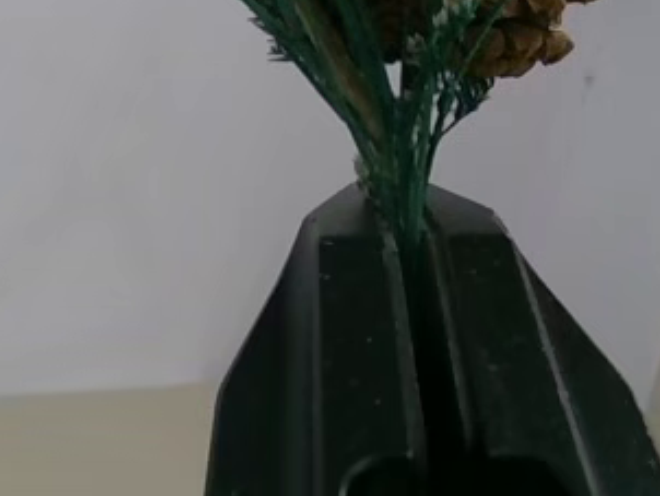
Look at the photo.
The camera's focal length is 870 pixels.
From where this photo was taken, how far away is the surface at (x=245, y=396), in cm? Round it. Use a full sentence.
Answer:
The distance from the camera to the surface at (x=245, y=396) is 7 cm.
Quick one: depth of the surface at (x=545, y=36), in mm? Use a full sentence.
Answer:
From the lens, the surface at (x=545, y=36) is about 95 mm away.
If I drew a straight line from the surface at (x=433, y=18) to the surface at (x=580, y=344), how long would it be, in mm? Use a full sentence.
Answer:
Between the surface at (x=433, y=18) and the surface at (x=580, y=344), the distance is 36 mm.
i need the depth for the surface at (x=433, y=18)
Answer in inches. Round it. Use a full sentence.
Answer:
Seen from the camera, the surface at (x=433, y=18) lies at a depth of 3 in.
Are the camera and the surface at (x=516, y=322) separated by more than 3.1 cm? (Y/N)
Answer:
Y
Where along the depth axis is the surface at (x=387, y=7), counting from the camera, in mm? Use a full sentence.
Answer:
The estimated depth of the surface at (x=387, y=7) from the camera is 89 mm.
